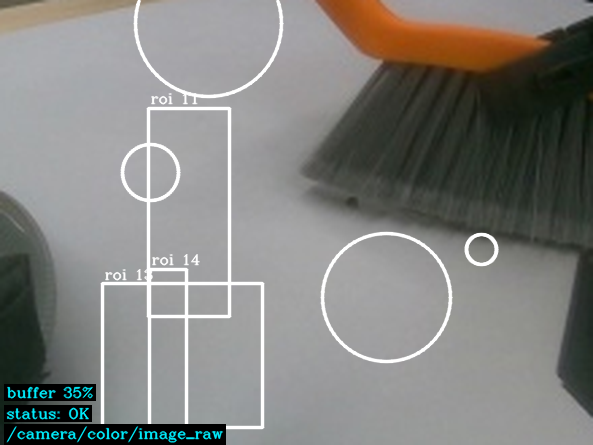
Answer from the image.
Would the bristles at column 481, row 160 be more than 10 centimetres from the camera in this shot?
yes
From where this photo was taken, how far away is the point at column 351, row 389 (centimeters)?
19.2
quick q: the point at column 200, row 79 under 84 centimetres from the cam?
yes
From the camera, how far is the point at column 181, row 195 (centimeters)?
26.3
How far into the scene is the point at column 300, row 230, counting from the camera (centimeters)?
25.3
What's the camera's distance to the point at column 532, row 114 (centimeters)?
23.2
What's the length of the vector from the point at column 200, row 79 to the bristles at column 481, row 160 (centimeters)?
18.2
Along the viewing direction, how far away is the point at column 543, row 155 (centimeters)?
25.2
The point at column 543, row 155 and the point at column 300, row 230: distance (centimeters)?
10.5
